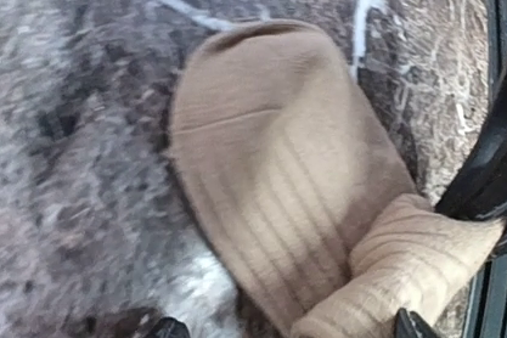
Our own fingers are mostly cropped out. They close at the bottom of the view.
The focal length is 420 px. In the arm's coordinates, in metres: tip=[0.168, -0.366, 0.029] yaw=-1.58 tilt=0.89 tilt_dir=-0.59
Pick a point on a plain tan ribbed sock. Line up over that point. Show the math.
Plain tan ribbed sock: pixel (309, 208)
Spot straight below the gripper: (281, 334)
Error right in the image: about 0.018 m
Error up in the image: about 0.034 m
Image right, in the arm's axes = (cos(yaw), sin(yaw)) = (cos(-1.58), sin(-1.58)) = (-0.009, -1.000)
Image up, in the arm's axes = (-sin(yaw), cos(yaw)) = (1.000, -0.009)
Move = error right * image right + error up * image up = 0.018 * (-0.009, -1.000) + 0.034 * (1.000, -0.009) = (0.034, -0.018) m
Goal = tip + move = (0.168, -0.366) + (0.034, -0.018) = (0.202, -0.384) m
Distance to move = sqrt(0.034^2 + (-0.018)^2) = 0.038 m
Lined up before the move (within 0.02 m)? 0.038 >= 0.02, so no
